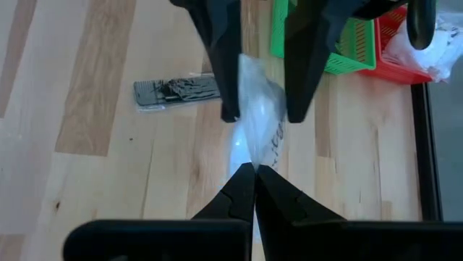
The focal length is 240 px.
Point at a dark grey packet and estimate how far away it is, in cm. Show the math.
Location: (177, 88)
Endpoints: (175, 79), (178, 106)
Apparent size = √((178 − 175)² + (106 − 79)²) = 27 px
Physical size ≈ 3.2 cm
Distance = focal length × physical size ÷ apparent size = 240 × 3.2 ÷ 27 = 28.4 cm
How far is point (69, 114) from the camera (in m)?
0.233
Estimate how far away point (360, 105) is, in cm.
38.7
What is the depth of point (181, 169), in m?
0.265
